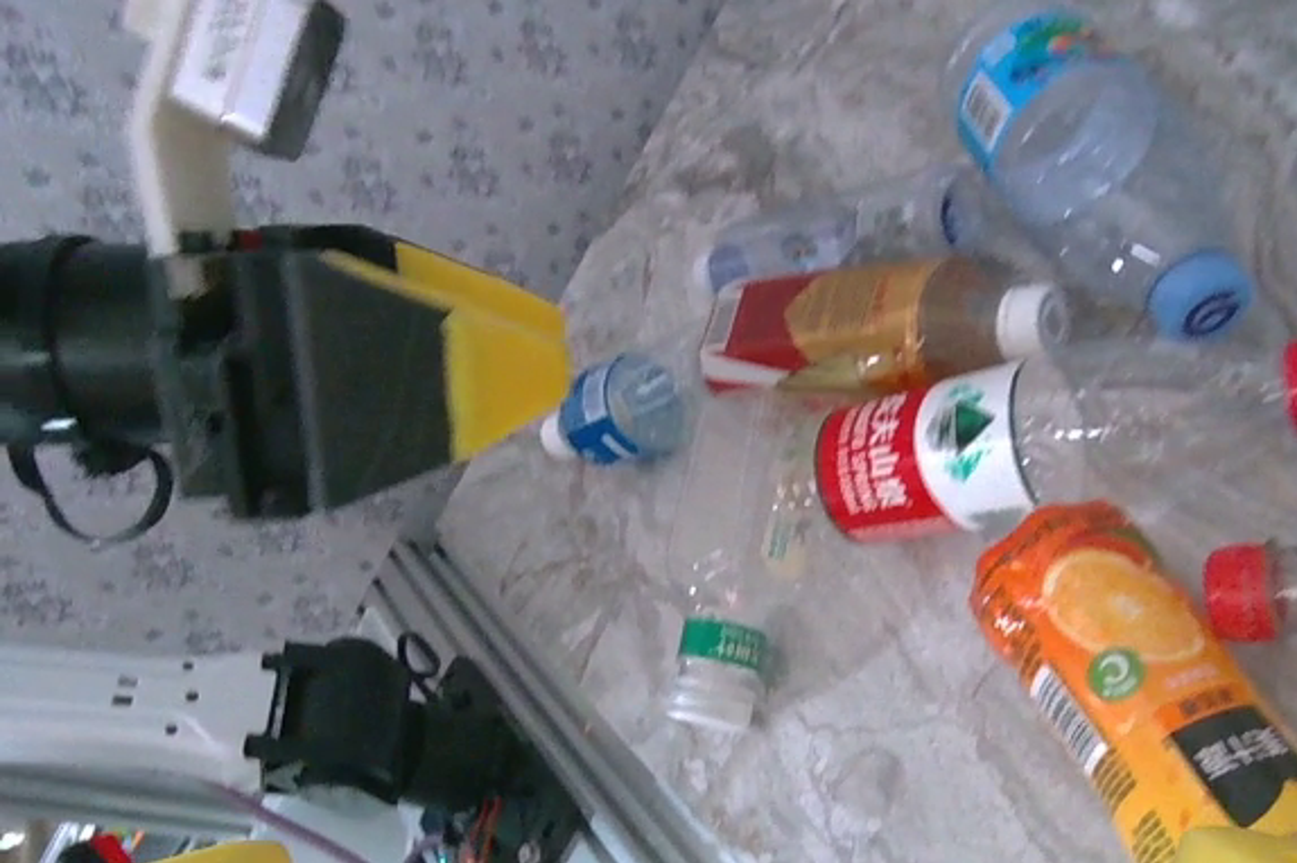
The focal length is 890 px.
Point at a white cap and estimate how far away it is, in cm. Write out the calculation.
Position in the image: (1031, 321)
Edges: (994, 327), (1067, 313)
Apparent size = √((1067 − 994)² + (327 − 313)²) = 74 px
Real size ≈ 3.0 cm
Distance = focal length × real size ÷ apparent size = 890 × 3.0 ÷ 74 = 36.1 cm
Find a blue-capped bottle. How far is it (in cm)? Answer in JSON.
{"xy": [1092, 157], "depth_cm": 33.9}
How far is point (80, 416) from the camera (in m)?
0.232
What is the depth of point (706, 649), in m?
0.406
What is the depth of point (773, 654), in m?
0.439
